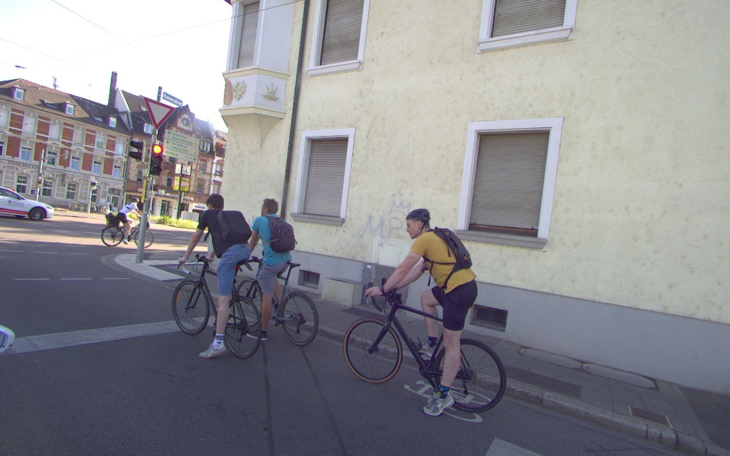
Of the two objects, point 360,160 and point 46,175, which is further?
point 46,175

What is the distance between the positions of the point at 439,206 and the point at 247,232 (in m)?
3.94

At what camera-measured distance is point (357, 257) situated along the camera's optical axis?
26.0ft

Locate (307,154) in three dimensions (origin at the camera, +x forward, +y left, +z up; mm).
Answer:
(8859, 1413, 1901)

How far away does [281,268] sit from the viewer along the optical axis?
16.4 ft

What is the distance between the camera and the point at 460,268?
3.51 m

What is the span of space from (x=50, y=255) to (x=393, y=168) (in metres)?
9.09

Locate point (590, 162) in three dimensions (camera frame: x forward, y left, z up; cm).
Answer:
(583, -347, 113)

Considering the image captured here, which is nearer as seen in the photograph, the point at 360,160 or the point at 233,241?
the point at 233,241

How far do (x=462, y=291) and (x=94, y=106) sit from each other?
66780 millimetres

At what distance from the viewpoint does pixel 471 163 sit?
6.77 meters

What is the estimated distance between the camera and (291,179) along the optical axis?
9015mm

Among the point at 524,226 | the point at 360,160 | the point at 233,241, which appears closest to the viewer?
the point at 233,241

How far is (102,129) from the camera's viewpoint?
50.8m

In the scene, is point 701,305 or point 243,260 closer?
point 243,260

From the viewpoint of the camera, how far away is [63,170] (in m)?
47.9

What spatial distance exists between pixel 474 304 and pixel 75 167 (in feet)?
212

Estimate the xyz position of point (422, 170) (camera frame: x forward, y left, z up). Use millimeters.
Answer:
(7254, -1087, 1267)

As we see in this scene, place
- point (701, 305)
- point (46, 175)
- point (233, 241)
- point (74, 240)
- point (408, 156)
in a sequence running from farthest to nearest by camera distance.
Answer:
1. point (46, 175)
2. point (74, 240)
3. point (408, 156)
4. point (701, 305)
5. point (233, 241)

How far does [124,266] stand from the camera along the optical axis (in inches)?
371

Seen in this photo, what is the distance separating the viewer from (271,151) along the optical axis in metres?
9.40

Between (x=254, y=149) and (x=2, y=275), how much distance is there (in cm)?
551

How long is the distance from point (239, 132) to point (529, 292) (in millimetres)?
7883
